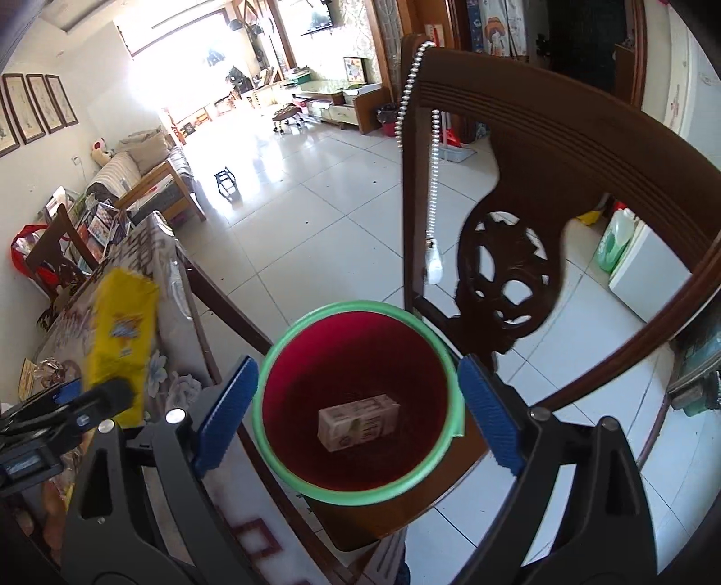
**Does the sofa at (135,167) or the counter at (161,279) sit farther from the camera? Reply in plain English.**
I think the sofa.

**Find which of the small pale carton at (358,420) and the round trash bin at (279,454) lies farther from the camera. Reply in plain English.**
My answer is the small pale carton.

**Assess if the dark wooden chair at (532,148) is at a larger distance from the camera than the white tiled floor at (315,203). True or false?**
false

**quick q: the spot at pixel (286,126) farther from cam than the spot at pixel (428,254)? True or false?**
true

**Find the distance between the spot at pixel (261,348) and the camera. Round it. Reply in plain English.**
Around 104 cm.

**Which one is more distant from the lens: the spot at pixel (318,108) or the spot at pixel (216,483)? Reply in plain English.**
That's the spot at pixel (318,108).

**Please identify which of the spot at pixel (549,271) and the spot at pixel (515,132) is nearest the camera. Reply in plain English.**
Pretty sure it's the spot at pixel (515,132).

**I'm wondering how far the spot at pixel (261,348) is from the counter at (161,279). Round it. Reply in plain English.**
It comes to 72 cm.

